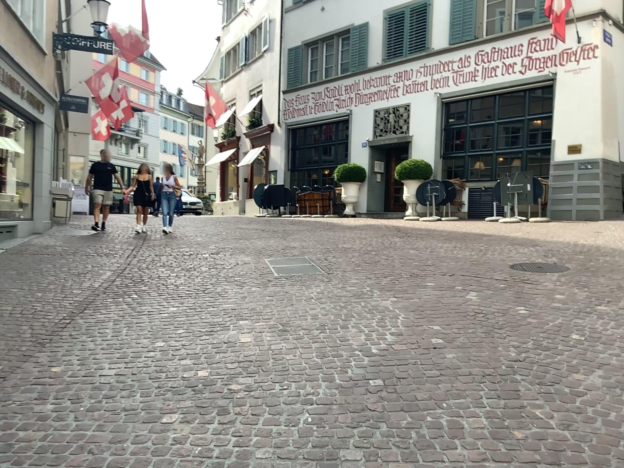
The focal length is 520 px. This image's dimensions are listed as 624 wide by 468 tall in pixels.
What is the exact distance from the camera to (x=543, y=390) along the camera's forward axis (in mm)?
3209

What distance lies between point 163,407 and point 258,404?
22.2 inches

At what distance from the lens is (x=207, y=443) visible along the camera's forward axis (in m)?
2.66

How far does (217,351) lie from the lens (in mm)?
4004

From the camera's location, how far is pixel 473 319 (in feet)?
15.4

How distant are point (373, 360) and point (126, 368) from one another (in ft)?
5.78

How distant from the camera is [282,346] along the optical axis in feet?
13.4

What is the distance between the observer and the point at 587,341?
13.3ft

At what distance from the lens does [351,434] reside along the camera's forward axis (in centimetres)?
274

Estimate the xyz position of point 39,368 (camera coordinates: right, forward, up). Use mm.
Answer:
(-1917, 3717, -958)

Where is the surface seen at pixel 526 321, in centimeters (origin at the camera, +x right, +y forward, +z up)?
(194, 458, -77)

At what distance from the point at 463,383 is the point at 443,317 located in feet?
4.87

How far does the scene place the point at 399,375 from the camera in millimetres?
3475

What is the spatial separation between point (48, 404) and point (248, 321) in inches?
75.6

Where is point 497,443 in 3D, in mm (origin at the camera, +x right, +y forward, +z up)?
(963, 2629, -1060)

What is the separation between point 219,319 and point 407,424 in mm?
2438

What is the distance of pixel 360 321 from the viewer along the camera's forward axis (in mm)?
4695
